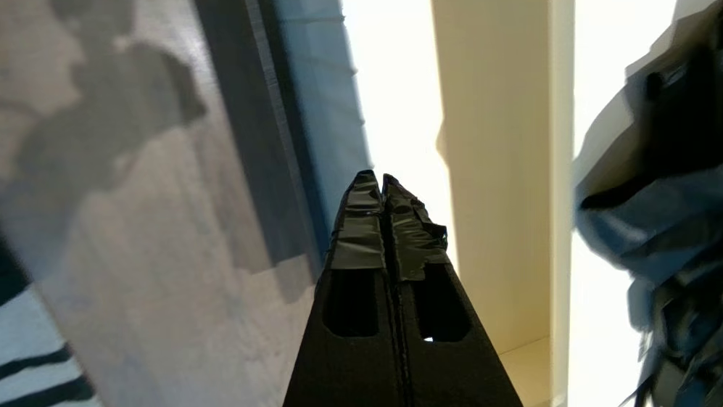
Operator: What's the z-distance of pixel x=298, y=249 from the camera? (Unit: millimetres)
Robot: 681
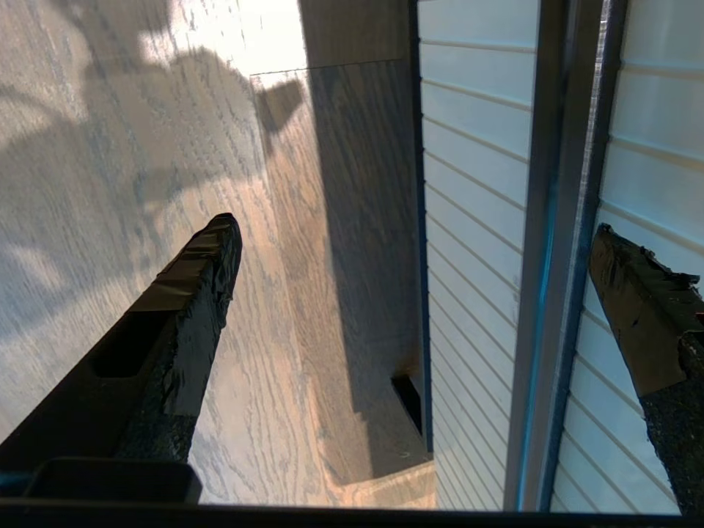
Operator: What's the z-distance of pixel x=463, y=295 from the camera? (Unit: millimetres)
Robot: 281
